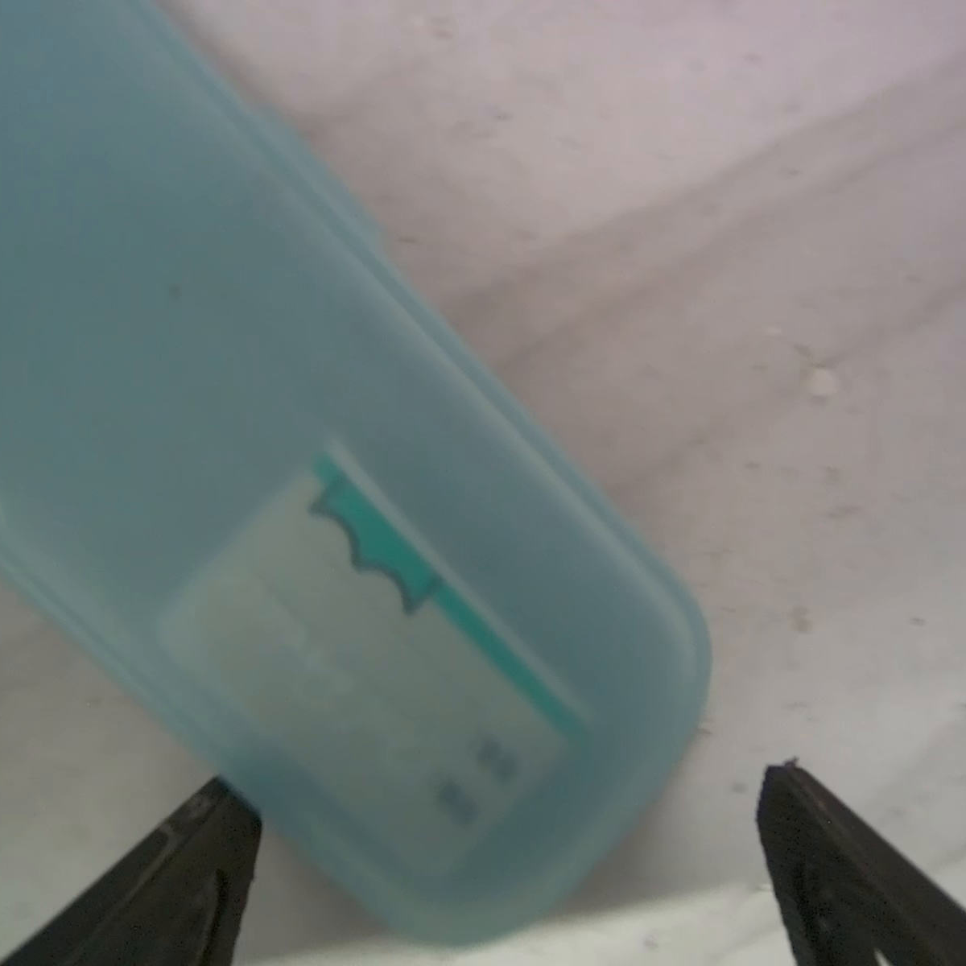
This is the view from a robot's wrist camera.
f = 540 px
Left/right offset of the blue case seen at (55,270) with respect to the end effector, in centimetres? Just about 7.2 centimetres left.
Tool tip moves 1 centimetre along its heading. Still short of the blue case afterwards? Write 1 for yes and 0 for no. 1
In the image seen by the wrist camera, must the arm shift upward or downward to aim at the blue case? In the picture, up.
